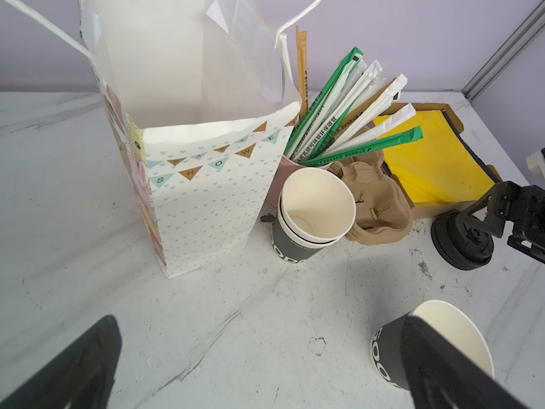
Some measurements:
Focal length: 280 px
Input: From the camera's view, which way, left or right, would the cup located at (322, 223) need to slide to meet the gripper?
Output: left
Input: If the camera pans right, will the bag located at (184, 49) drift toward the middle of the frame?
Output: no
